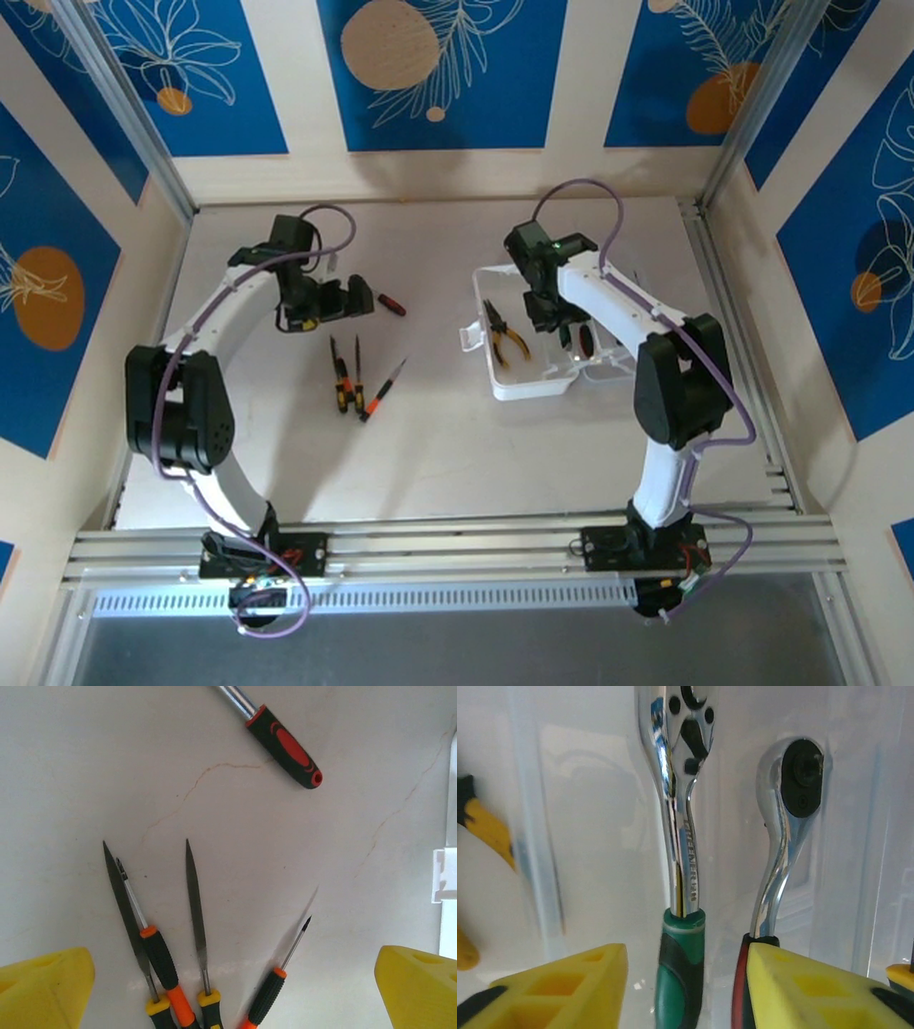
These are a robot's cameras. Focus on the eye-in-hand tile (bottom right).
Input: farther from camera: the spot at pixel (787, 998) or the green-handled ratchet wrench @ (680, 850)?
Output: The green-handled ratchet wrench @ (680, 850)
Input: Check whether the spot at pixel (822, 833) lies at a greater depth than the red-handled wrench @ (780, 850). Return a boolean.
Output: True
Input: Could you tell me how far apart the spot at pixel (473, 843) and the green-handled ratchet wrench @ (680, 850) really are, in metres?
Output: Around 0.12 m
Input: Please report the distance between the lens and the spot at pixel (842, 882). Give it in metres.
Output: Around 0.24 m
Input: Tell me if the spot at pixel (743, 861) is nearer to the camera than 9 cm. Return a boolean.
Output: False
